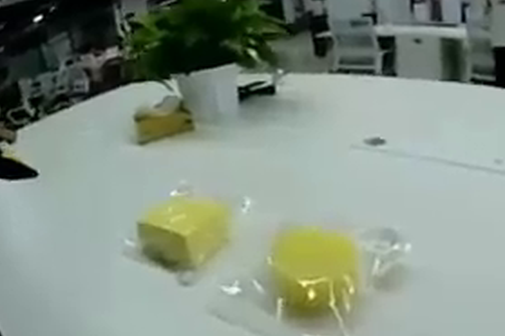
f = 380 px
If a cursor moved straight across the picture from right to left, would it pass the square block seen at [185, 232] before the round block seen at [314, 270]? no
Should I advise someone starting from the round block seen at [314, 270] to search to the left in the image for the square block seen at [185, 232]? yes
